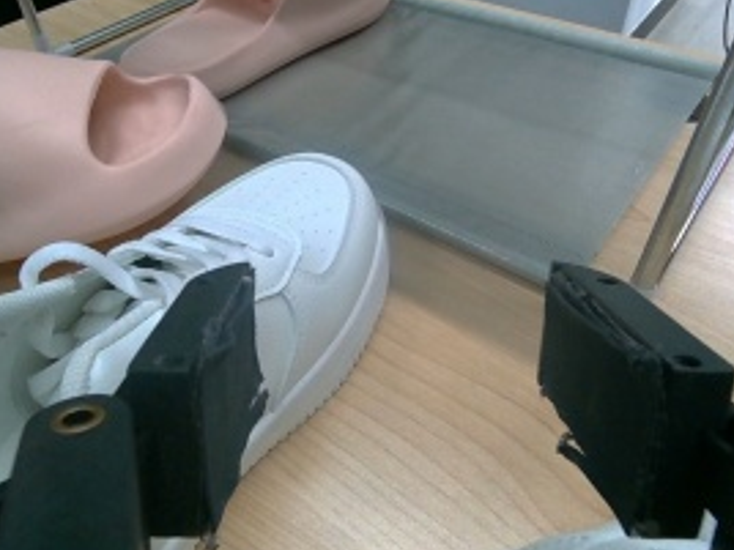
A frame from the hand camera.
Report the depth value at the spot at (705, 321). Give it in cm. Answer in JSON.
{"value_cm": 27.9}
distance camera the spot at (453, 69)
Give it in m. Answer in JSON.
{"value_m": 0.446}
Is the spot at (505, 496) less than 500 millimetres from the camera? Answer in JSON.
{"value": true}
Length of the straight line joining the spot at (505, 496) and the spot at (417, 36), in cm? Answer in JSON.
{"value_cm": 38.2}
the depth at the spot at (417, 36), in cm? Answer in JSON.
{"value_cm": 48.6}
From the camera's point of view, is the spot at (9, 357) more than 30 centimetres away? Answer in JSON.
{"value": false}
